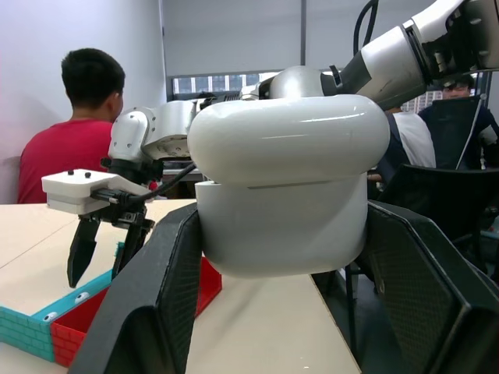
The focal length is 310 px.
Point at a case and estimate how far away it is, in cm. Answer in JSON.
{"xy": [288, 182], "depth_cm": 8.1}
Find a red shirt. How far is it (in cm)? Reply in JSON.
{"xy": [75, 132], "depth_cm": 90.3}
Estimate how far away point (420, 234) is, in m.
0.069
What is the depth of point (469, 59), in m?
0.247
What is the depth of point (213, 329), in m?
0.257
